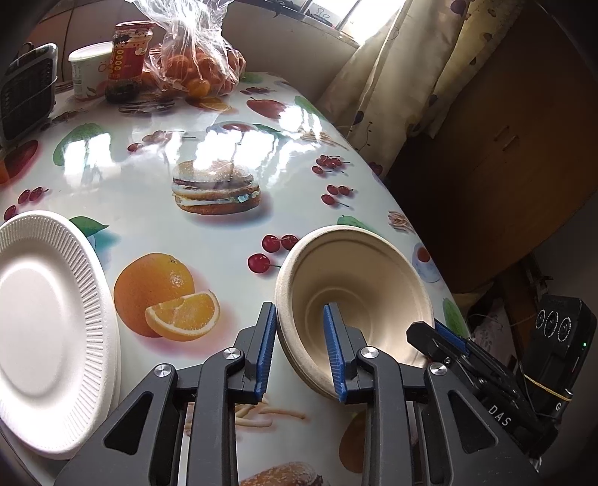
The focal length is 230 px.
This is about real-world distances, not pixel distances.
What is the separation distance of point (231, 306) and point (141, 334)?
72 millimetres

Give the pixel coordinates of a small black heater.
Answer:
(28, 94)

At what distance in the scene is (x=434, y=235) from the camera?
852mm

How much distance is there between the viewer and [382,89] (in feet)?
1.423

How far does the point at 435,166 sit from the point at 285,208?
86.3 cm

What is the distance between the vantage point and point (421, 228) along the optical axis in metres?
0.892

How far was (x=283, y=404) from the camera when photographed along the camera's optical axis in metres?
0.142

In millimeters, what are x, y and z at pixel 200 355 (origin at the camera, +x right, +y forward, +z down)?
(-66, 136, 71)

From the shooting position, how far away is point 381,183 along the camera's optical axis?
378 millimetres

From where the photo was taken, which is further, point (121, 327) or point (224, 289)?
point (224, 289)

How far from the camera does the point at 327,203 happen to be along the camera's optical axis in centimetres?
28.4

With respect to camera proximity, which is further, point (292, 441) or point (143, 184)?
point (143, 184)

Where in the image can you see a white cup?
(88, 71)

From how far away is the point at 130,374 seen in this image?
105 millimetres

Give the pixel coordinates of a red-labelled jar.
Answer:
(129, 60)

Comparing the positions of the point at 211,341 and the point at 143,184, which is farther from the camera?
the point at 143,184

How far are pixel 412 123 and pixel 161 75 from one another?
0.569m

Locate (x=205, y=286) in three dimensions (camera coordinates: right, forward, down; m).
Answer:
(-0.070, 0.163, 0.027)

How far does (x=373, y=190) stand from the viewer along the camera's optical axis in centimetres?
34.7

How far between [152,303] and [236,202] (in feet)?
0.411
